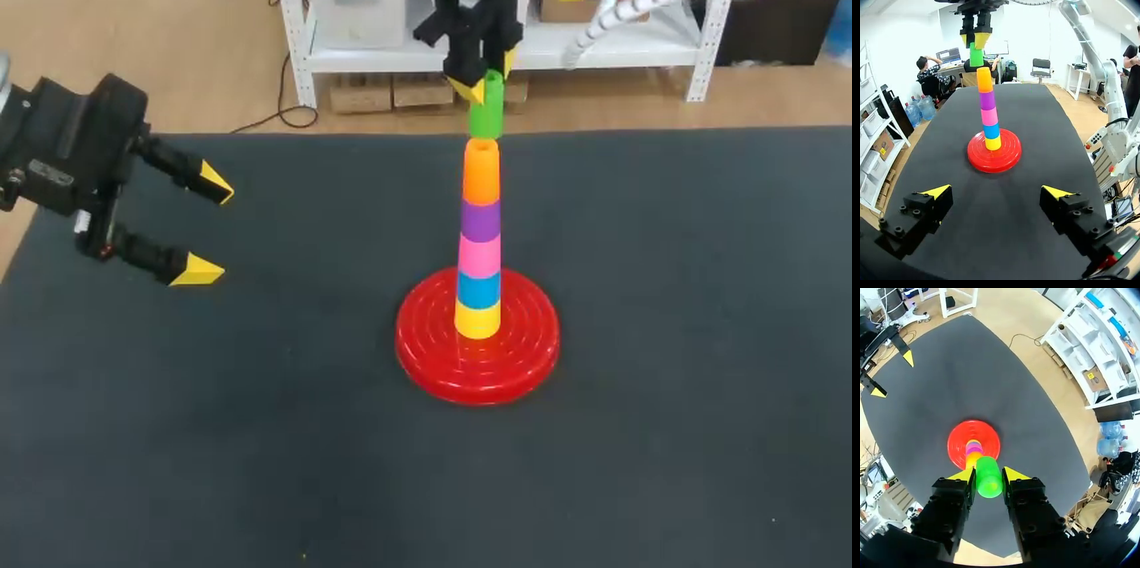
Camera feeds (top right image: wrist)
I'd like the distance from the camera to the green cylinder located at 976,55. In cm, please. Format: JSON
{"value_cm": 19.5}

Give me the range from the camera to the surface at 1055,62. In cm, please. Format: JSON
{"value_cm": 244.5}

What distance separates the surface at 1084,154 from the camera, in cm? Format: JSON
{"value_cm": 35.6}

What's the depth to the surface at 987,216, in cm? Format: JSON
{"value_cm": 24.8}

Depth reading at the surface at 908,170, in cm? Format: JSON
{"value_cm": 34.6}

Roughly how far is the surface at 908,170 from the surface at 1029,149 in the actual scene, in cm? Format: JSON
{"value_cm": 43.7}

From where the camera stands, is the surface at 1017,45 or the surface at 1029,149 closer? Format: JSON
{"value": "surface at 1029,149"}

